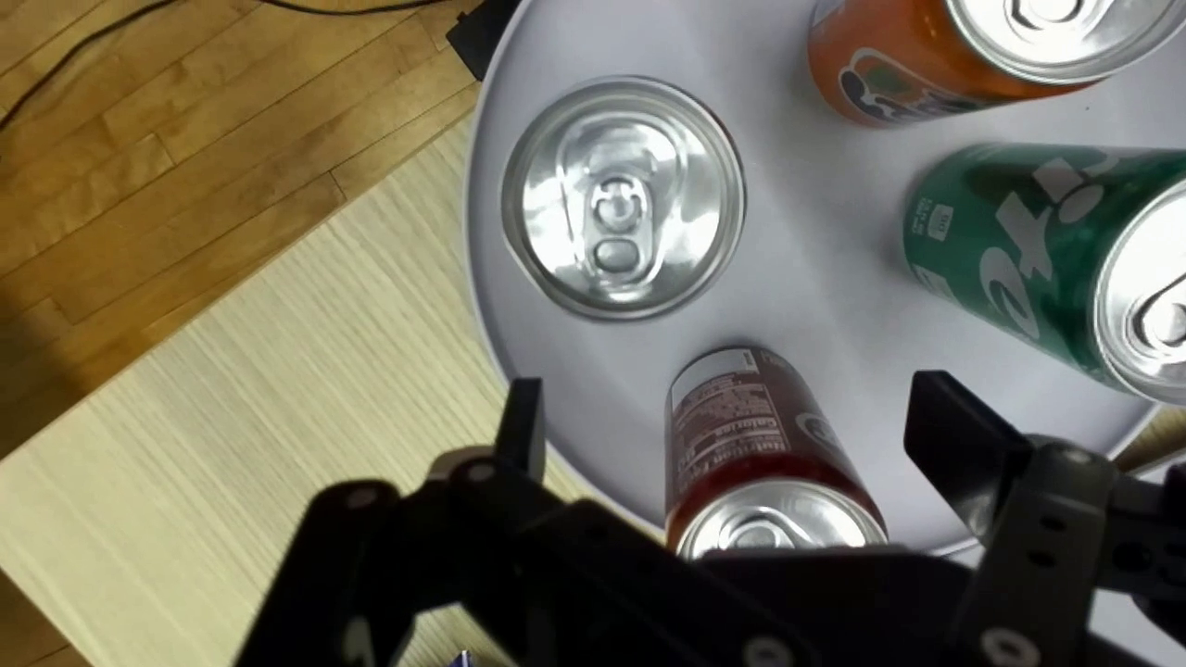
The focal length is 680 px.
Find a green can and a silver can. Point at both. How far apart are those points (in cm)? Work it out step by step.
Green can: at (1043, 228), depth ≈ 16.3 cm
Silver can: at (624, 183), depth ≈ 14.8 cm
Difference in the image plane ≈ 10.2 cm
Depth difference = 16.3 - 14.8 = 1.5 cm
Straight-line distance = sqrt(difference in the image plane^2 + depth difference^2) = sqrt(10.2^2 + 1.5^2) = 10.3 cm
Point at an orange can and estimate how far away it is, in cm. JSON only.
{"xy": [915, 58], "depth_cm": 15.6}
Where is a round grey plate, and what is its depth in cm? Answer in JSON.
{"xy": [817, 297], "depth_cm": 25.4}
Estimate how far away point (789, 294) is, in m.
0.255
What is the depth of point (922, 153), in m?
0.240
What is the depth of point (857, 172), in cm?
24.3
